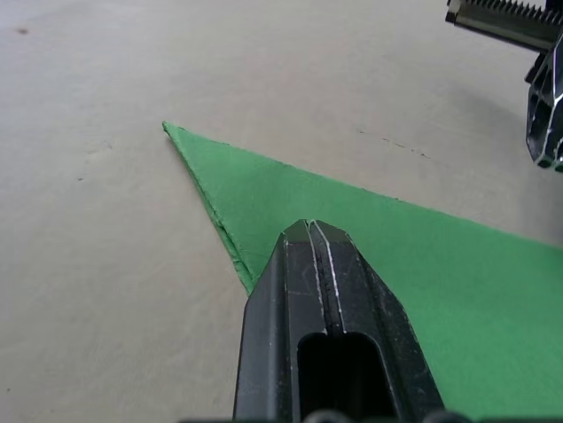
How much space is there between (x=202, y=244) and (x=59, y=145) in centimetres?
6.0

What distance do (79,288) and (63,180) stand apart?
0.04 metres

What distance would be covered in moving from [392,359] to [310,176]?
7.6 centimetres

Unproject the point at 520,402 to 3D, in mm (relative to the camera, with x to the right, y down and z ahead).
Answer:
(60, 47, 86)

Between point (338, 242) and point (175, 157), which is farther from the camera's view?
point (175, 157)

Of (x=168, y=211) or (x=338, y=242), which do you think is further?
(x=168, y=211)

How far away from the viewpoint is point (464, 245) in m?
0.11

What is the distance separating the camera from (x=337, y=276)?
6.6 centimetres

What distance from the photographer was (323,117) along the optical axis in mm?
144

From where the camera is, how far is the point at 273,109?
0.466 feet

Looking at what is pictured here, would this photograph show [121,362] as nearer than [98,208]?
Yes

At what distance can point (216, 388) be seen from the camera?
0.08 metres

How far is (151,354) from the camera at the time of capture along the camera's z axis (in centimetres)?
8.1

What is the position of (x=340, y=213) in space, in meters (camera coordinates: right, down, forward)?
(0.019, 0.001, 0.111)

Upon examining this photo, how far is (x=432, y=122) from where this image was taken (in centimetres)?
15.5

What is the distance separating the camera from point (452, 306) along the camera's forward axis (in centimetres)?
9.9

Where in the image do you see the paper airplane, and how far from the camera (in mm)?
[423, 264], 105 mm

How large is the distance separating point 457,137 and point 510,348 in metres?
0.09
